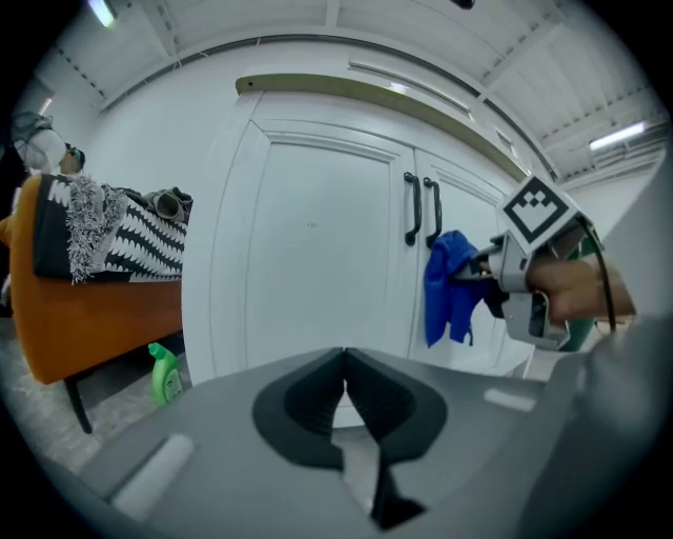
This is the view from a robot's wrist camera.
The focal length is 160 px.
**Question:** How far from the camera would you say the cloth seen at [449, 286] is (centimeters)?
**Answer:** 20.8

**Question:** How far from the camera would you say pixel [320, 243] is (centimeters)?
**Answer:** 20.4

**Question:** How far from the camera would you say pixel [482, 328] is (centimeters)?
**Answer:** 25.2

